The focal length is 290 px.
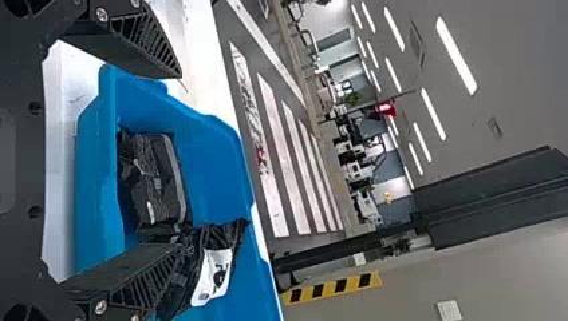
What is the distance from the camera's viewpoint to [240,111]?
2910 millimetres

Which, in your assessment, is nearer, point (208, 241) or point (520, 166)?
point (208, 241)

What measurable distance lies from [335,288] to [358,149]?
813.9 cm

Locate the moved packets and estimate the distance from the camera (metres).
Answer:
(157, 177), 0.315 metres

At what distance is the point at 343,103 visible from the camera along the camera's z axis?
894.9 cm

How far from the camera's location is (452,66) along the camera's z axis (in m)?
4.557

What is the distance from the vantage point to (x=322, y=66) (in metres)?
8.894

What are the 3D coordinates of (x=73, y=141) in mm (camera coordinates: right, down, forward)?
(-207, -17, 277)

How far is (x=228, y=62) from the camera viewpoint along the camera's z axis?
305.9cm

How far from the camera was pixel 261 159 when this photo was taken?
3.031m

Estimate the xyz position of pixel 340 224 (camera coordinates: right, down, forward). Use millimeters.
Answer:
(1128, 1402, 6275)

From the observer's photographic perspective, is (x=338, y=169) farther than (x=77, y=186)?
Yes

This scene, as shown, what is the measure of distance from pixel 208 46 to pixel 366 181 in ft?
32.773

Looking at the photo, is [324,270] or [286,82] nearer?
[324,270]

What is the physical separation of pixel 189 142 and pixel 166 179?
0.110 meters

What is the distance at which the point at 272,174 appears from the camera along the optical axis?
3184mm

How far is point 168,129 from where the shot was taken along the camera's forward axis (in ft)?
1.215

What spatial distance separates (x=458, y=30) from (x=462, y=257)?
10.829 feet
